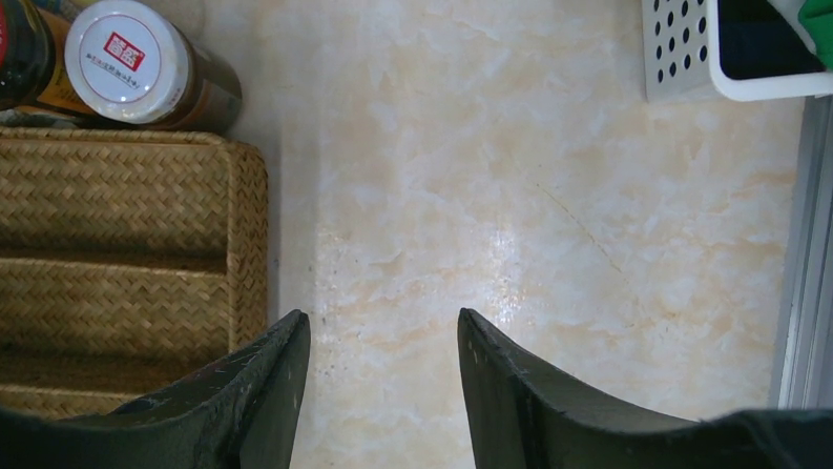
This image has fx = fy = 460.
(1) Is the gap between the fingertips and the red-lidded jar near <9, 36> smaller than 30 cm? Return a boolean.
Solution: true
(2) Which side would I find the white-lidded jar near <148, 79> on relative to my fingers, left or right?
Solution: left
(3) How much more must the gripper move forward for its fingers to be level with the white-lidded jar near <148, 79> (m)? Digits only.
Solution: 0.143
